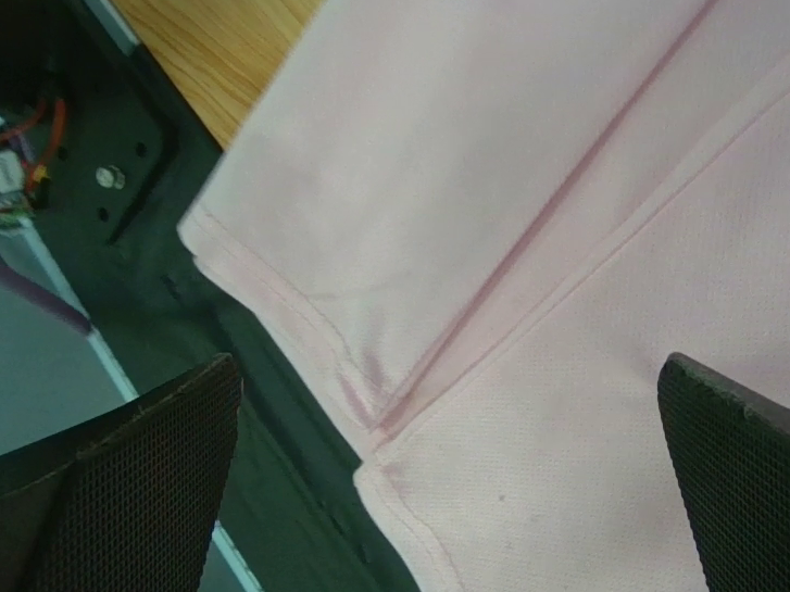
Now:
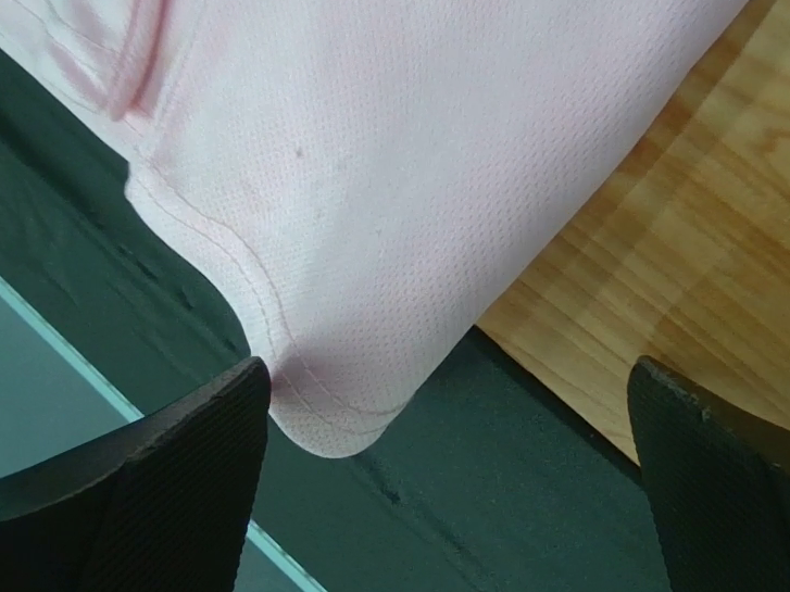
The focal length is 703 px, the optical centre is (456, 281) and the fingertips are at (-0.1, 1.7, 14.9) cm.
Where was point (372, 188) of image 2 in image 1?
[561, 554]
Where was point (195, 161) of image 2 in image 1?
[418, 477]
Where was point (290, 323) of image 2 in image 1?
out of view
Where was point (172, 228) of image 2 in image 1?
[386, 517]
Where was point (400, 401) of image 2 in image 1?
out of view
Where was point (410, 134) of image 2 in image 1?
[598, 528]
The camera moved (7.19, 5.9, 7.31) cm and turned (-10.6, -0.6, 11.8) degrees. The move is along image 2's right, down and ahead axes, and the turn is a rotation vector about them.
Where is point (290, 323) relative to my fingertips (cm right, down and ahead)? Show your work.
Match in image 1: out of view, so can't triangulate
Depth ≈ 16.5 cm
Right of the camera = (x - centre x) * depth / focal length = (290 - 456) * 16.5 / 703 = -3.9 cm
Down from the camera = (y - centre y) * depth / focal length = (323 - 281) * 16.5 / 703 = 1.0 cm
From the fingertips = (right, down, depth) - fingertips = (-3.9, 1.0, 16.5) - (-0.1, 1.7, 14.9) = (-3.8, -0.7, 1.6) cm
Between the fingers? no
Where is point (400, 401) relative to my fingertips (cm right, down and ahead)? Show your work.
Match in image 1: out of view, so can't triangulate
Depth ≈ 15.6 cm
Right of the camera = (x - centre x) * depth / focal length = (400 - 456) * 15.6 / 703 = -1.2 cm
Down from the camera = (y - centre y) * depth / focal length = (401 - 281) * 15.6 / 703 = 2.7 cm
From the fingertips = (right, down, depth) - fingertips = (-1.2, 2.7, 15.6) - (-0.1, 1.7, 14.9) = (-1.1, 1.0, 0.7) cm
Between the fingers? maybe
